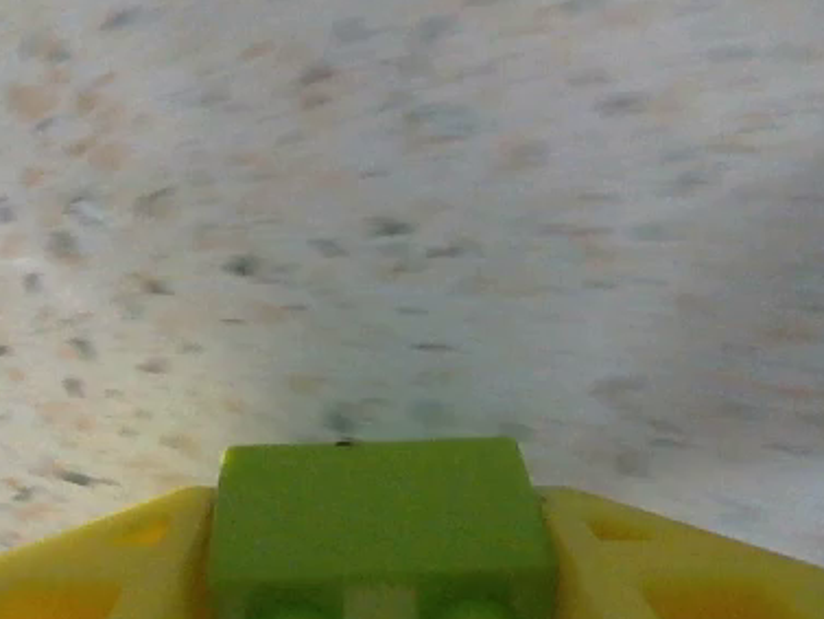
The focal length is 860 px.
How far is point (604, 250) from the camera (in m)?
0.10
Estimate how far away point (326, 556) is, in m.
0.08
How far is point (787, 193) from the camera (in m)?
0.10
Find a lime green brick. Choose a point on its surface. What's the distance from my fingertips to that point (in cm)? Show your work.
Where the fingertips would meet: at (374, 532), depth ≈ 9.3 cm
Lime green brick: at (385, 571), depth ≈ 7.6 cm
Ahead = object depth - fingertip depth = 7.6 - 9.3 = -1.7 cm
Right of the fingertips ≈ 0.1 cm
Down from the fingertips ≈ -0.3 cm
Total distance = √(ahead² + right² + down²) = √((-1.7)² + 0.1² + (-0.3)²) = 1.7 cm
